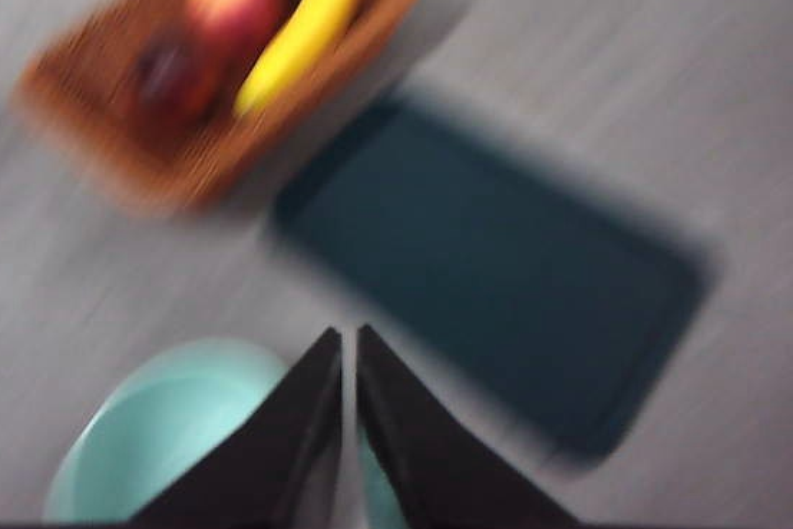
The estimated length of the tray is 27.0 cm.
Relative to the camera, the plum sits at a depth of 47.1 cm.
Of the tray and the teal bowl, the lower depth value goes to the teal bowl.
